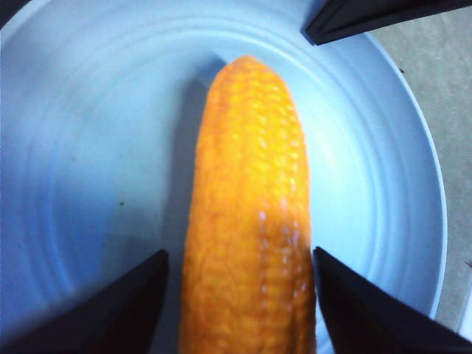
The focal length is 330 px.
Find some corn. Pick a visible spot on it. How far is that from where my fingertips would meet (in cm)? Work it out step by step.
Where the fingertips would meet: at (244, 257), depth ≈ 12.3 cm
Corn: at (246, 207), depth ≈ 11.1 cm
Forward = object depth - fingertip depth = 11.1 - 12.3 = -1.2 cm
Right of the fingertips ≈ 0.1 cm
Down from the fingertips ≈ -2.0 cm
Straight-line distance = √(forward² + right² + down²) = √((-1.2)² + 0.1² + (-2.0)²) = 2.3 cm
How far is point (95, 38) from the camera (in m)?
0.13
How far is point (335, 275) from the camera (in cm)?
9.8
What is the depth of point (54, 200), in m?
0.12
